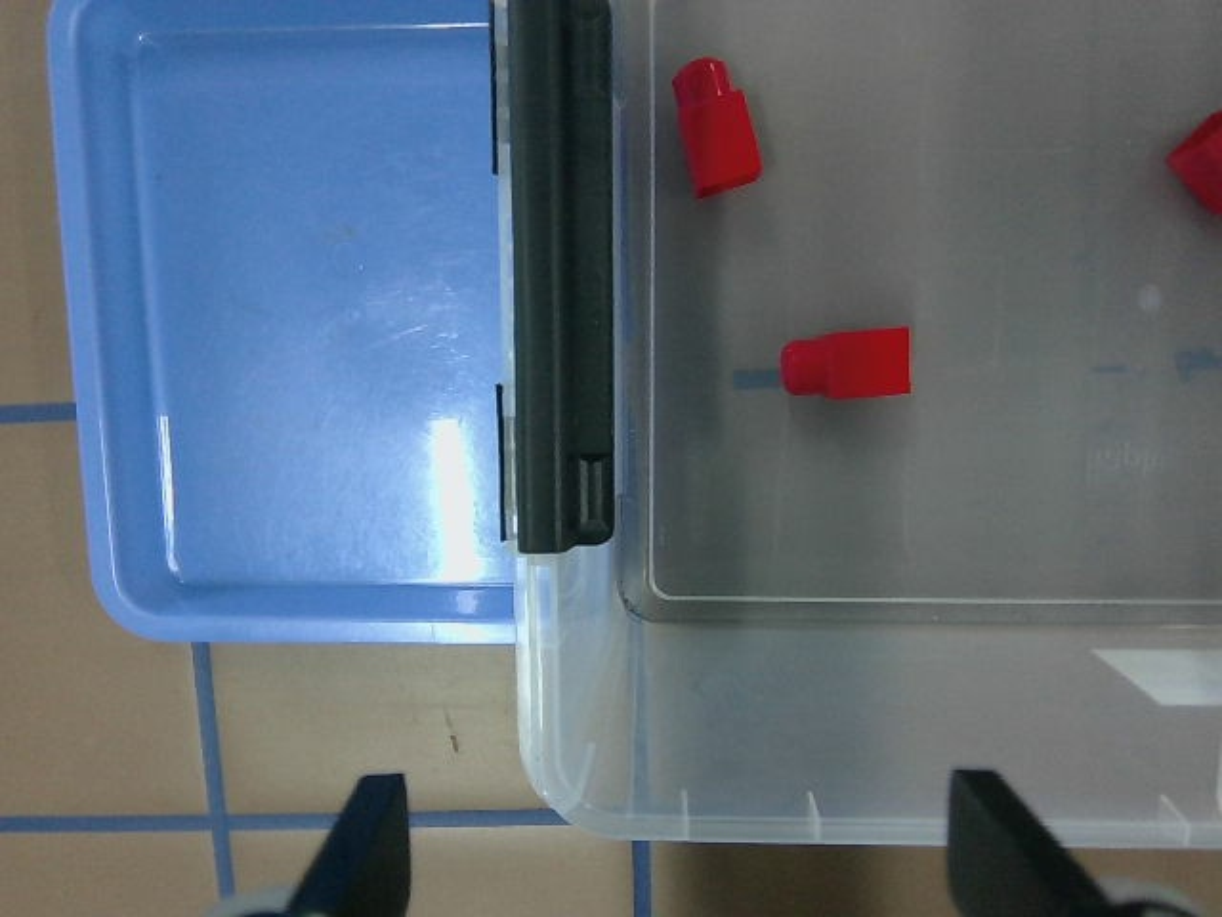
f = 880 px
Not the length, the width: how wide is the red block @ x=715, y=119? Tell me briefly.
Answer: Approximately 3.3 cm.
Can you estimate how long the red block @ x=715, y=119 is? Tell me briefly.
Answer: 6.0 cm, roughly.
